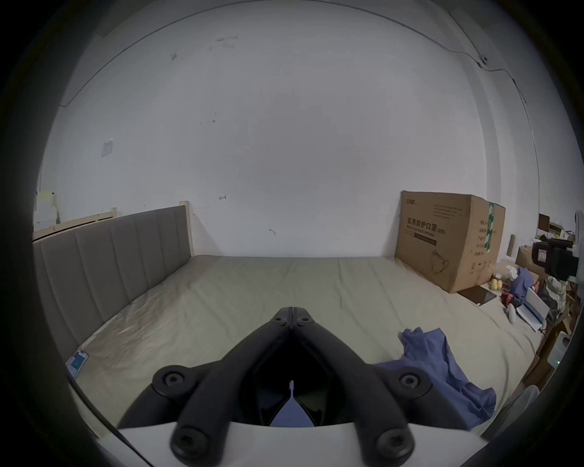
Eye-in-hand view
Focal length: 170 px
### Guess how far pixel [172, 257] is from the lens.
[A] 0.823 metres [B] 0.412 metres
[A] 0.823 metres

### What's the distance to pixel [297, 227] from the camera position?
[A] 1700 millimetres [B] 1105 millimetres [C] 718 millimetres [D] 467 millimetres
[B] 1105 millimetres

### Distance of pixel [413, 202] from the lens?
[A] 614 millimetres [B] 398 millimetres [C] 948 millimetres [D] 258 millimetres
[C] 948 millimetres

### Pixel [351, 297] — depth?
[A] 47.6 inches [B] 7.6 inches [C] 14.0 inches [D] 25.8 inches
[D] 25.8 inches

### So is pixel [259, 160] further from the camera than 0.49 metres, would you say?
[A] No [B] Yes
[B] Yes

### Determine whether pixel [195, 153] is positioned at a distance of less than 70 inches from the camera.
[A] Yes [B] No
[A] Yes

